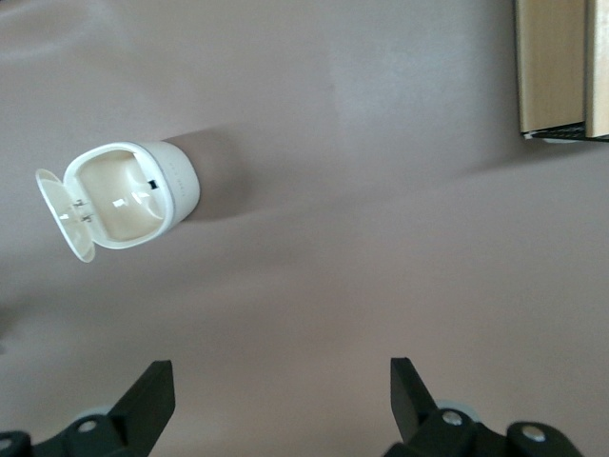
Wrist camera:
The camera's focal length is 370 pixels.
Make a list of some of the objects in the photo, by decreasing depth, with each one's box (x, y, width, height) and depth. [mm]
1. white plastic container: [36, 142, 164, 120]; 527 mm
2. light wooden box: [516, 0, 93, 141]; 472 mm

